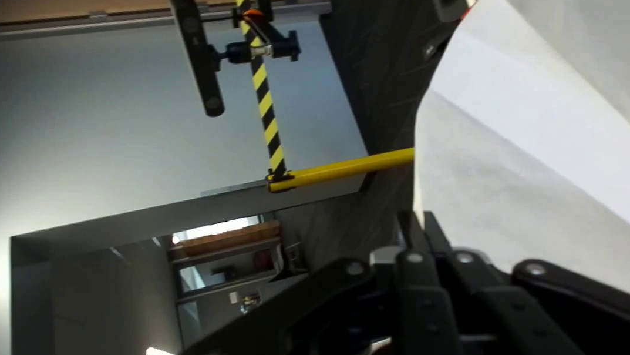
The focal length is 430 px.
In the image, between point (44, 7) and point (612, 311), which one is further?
point (44, 7)

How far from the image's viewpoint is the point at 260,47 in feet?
1.980

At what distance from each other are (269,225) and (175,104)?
16.270ft

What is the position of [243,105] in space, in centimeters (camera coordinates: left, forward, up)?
(52.5, 324.9, 53.3)

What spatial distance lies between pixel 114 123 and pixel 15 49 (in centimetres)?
92.5

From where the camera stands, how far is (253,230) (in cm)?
784.1

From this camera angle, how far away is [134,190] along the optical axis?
2.905 m

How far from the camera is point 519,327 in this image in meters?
0.087

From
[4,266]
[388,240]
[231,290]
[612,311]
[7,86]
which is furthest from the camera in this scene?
[231,290]

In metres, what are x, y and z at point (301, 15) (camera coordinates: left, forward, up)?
(0.118, 3.930, 1.453)

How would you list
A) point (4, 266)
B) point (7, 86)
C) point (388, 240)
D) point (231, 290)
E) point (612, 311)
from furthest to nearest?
1. point (231, 290)
2. point (388, 240)
3. point (7, 86)
4. point (4, 266)
5. point (612, 311)

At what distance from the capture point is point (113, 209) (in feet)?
9.347

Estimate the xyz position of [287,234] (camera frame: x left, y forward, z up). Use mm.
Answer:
(492, 7923, -1045)

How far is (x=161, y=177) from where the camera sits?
2.952 meters

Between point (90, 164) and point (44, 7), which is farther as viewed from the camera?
point (44, 7)

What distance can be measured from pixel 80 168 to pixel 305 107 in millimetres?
1663

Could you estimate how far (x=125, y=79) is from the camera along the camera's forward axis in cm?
321.5

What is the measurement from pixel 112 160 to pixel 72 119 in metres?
0.420

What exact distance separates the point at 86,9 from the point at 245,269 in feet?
17.157

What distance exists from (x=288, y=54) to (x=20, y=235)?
283.8 cm

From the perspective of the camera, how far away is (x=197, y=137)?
3.096 m

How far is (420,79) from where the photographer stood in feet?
8.445

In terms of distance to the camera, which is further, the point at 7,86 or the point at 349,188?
the point at 349,188
